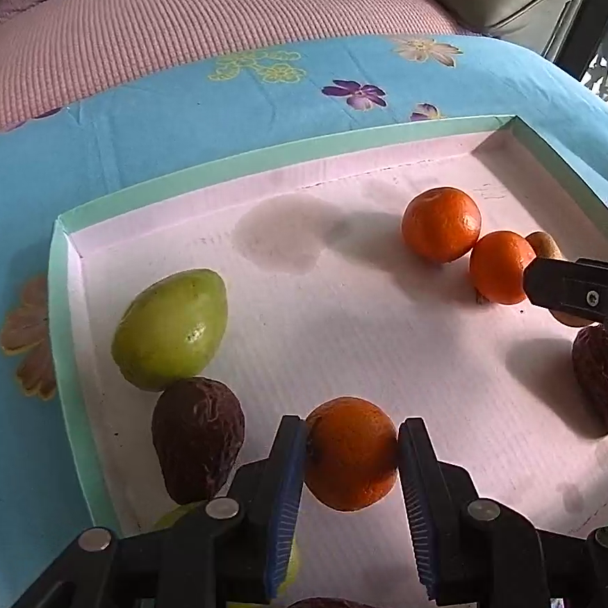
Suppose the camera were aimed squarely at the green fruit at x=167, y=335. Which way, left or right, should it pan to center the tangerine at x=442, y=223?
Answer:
right
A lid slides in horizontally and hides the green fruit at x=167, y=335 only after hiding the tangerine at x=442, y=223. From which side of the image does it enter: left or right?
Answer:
right
